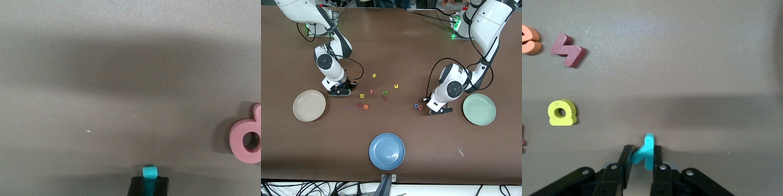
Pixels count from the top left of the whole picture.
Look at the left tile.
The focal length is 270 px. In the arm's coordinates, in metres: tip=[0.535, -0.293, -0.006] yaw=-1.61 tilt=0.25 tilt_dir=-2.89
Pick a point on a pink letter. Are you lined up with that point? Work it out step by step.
Pink letter: pixel (251, 140)
Where the gripper would land: (148, 192)
Error right in the picture ≈ 0.062 m
Error up in the picture ≈ 0.032 m
Picture right, in the arm's axes = (cos(yaw), sin(yaw)) = (cos(-1.61), sin(-1.61)) = (-0.039, -0.999)
Picture up, in the arm's axes = (-sin(yaw), cos(yaw)) = (0.999, -0.039)
Move = error right · picture right + error up · picture up = 0.062 · (-0.039, -0.999) + 0.032 · (0.999, -0.039) = (0.030, -0.063) m
Target = tip + move = (0.535, -0.293) + (0.030, -0.063) = (0.565, -0.356) m
Length of the move = √(0.030² + (-0.063)²) = 0.070 m
Lined up (within 0.02 m)? 0.070 ≥ 0.02, so no
